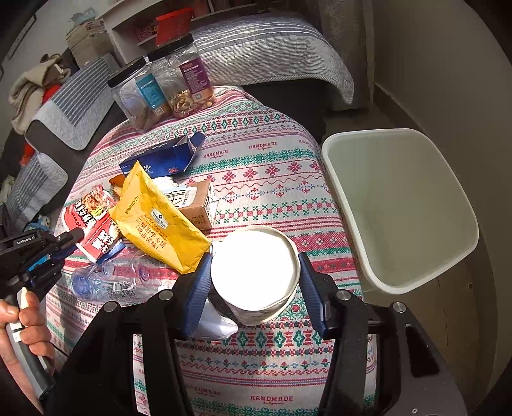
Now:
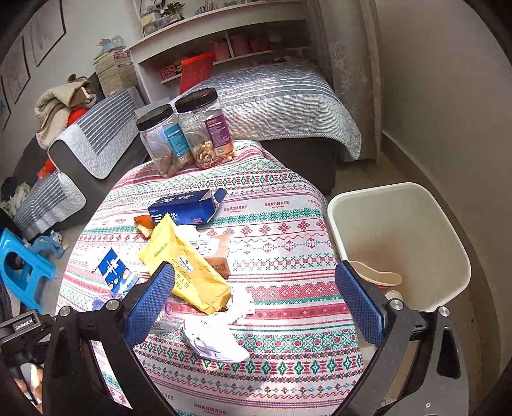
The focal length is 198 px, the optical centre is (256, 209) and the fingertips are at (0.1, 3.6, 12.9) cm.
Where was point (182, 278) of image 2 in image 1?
[157, 236]
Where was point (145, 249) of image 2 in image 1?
[116, 206]
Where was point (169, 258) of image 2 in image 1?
[141, 213]
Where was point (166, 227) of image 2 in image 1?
[136, 177]
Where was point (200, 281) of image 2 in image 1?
[177, 239]
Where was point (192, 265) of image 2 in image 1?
[166, 220]
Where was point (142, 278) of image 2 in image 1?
[119, 244]
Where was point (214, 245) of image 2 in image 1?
[191, 195]
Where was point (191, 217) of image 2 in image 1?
[166, 167]
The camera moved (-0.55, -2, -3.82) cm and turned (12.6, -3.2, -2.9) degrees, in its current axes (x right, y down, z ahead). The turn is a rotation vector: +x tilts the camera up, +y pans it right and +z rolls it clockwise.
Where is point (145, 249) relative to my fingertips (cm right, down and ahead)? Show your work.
Same point in image 1: (116, 206)
Lens distortion: too large to triangulate
Depth by eye: about 22.2 cm
Right of the camera: about -14.3 cm
Down from the camera: about 5.2 cm
From the fingertips = (right, down, depth) - fingertips = (-14.3, 5.2, 22.2) - (0.1, 3.6, 12.9) = (-14.4, 1.6, 9.3) cm
Would closing now pinch that exact spot? no
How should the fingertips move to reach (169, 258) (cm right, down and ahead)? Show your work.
Same point in image 1: (141, 213)
Lens distortion: too large to triangulate
Depth by eye: about 22.2 cm
Right of the camera: about -10.8 cm
Down from the camera: about 6.0 cm
From the fingertips = (right, down, depth) - fingertips = (-10.8, 6.0, 22.2) - (0.1, 3.6, 12.9) = (-10.9, 2.4, 9.3) cm
Would closing now pinch that exact spot? no
